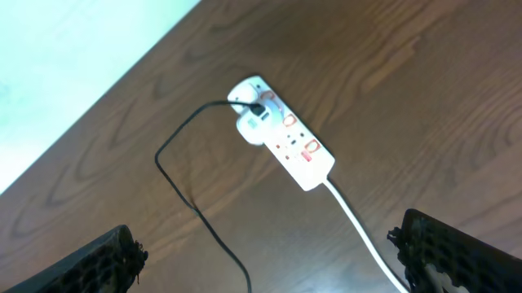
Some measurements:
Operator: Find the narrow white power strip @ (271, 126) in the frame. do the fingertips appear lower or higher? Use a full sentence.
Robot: The fingertips are lower in the frame.
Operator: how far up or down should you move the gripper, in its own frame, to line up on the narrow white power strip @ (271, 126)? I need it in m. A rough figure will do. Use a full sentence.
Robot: For the arm to point straight at the narrow white power strip @ (271, 126), its up/down shift in the end effector's frame is 0.07 meters down.
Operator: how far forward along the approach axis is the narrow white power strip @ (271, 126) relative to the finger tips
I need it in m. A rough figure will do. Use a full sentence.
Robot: The forward offset of the narrow white power strip @ (271, 126) from the gripper's fingertips along the tool axis is 0.30 meters.
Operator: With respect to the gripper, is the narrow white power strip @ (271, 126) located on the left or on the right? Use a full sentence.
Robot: With respect to the fingers, the narrow white power strip @ (271, 126) is located on the right.
